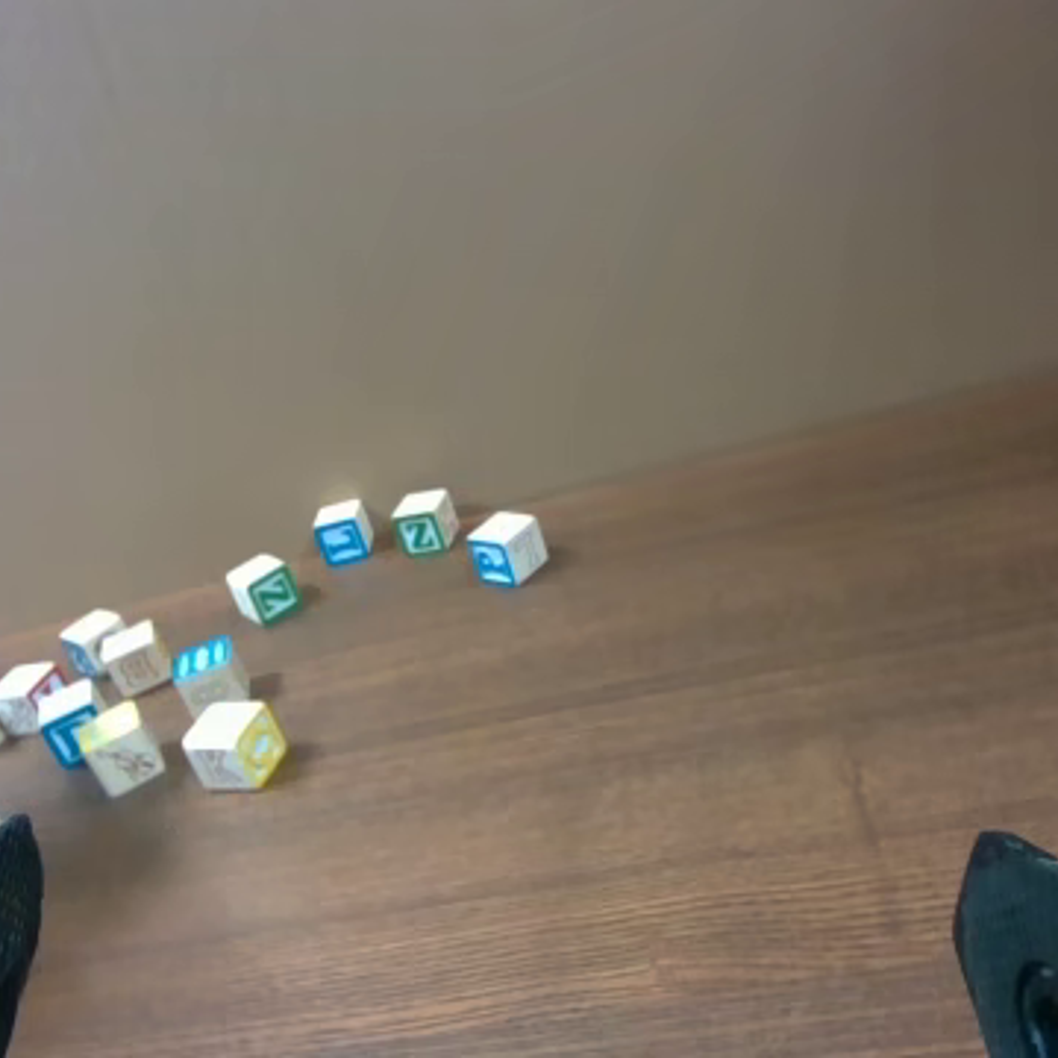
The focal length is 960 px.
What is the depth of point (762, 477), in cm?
56.9
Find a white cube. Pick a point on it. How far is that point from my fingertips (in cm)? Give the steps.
Where the fingertips would meet: at (496, 876), depth ~ 9.5 cm
White cube: at (119, 747), depth ~ 46.0 cm
Ahead = object depth - fingertip depth = 46.0 - 9.5 = 36.5 cm
Right of the fingertips ~ -18.4 cm
Down from the fingertips ~ 7.2 cm
Total distance = sqrt(ahead**2 + right**2 + down**2) = sqrt(36.5**2 + (-18.4)**2 + 7.2**2) = 41.5 cm
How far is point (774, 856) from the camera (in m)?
0.32
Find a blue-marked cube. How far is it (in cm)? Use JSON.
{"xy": [342, 527], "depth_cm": 62.0}
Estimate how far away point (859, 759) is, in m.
0.35
